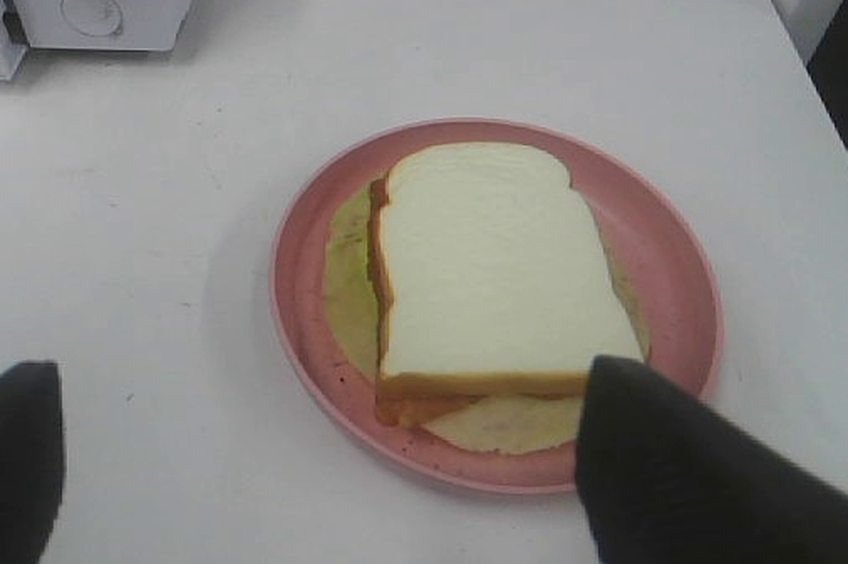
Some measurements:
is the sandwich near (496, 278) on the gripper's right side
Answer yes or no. yes
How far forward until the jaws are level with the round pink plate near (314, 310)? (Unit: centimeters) 26.5
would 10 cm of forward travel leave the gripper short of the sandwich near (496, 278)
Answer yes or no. yes
